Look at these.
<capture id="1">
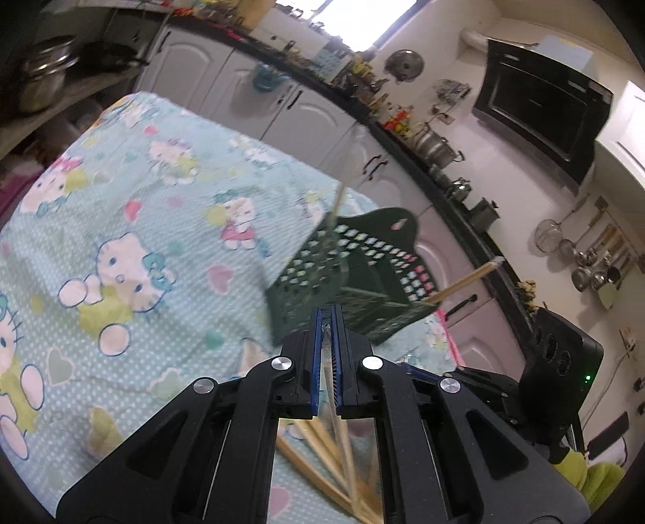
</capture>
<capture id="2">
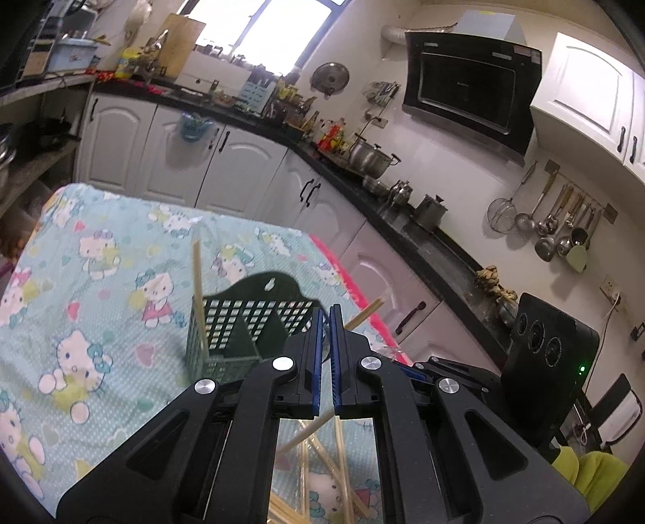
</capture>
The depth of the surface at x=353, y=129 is 1786 millimeters.
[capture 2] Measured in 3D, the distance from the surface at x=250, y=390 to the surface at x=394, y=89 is 2026 millimeters.
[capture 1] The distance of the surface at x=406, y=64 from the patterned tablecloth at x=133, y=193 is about 2066 millimeters.
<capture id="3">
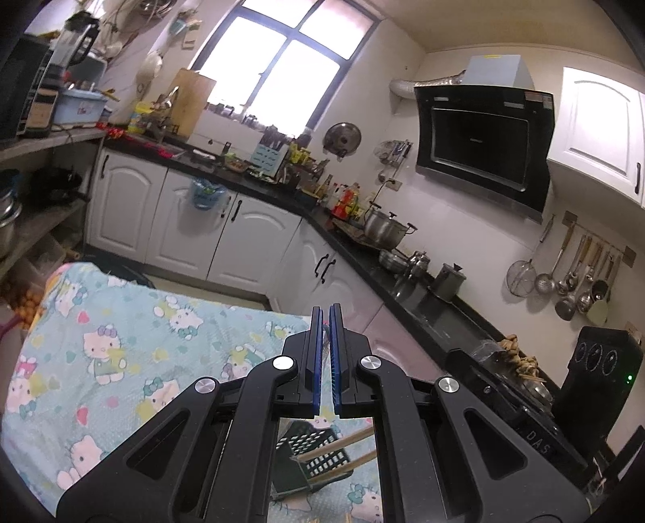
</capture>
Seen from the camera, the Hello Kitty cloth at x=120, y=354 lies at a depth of 299 millimeters.
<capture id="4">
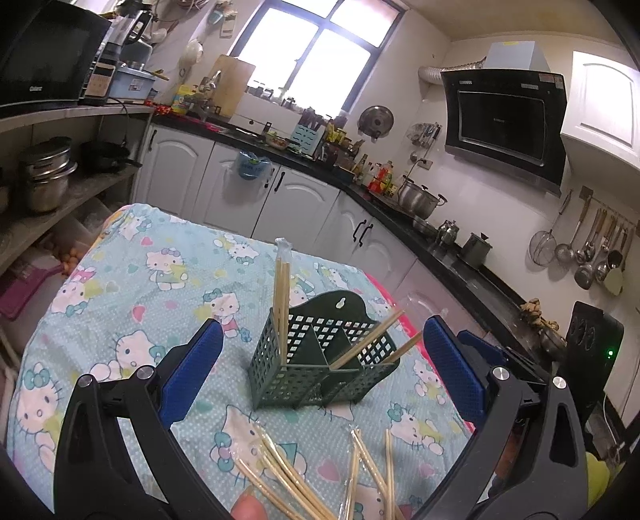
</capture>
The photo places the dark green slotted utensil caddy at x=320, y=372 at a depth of 255 millimeters.
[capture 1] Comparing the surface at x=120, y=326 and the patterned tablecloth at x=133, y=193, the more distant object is the patterned tablecloth at x=133, y=193.
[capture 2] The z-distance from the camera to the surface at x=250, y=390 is 65 millimeters.
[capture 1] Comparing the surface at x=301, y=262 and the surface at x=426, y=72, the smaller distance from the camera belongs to the surface at x=301, y=262.
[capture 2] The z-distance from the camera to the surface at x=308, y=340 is 94 millimeters.
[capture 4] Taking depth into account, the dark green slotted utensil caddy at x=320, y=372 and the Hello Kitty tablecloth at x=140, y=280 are 330 millimeters apart.
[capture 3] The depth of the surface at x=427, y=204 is 1426 millimeters.
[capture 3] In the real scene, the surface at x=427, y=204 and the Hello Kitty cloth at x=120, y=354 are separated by 1591 millimeters, point to point.
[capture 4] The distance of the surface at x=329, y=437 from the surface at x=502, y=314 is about 598 millimeters.
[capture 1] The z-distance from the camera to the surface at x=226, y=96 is 1038 millimeters.
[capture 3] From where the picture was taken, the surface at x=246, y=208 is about 1300 millimeters away.
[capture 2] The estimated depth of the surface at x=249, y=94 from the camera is 1474 millimeters.
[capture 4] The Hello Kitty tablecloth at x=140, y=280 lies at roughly 340 millimeters from the camera.
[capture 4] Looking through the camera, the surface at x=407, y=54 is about 1593 millimeters away.
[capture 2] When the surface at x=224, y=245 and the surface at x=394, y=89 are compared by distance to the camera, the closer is the surface at x=224, y=245.
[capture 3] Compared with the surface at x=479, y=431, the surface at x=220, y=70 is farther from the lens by 1312 millimeters.
